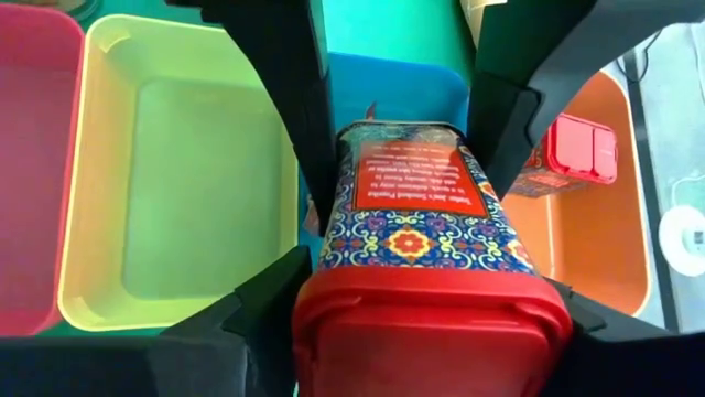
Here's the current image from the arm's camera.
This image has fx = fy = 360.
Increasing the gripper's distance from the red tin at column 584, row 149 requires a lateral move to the left.
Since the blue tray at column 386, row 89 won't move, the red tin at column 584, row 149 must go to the left in the image to meet it.
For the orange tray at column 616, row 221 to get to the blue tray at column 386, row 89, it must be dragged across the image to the left.
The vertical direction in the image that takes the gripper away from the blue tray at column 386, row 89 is down.
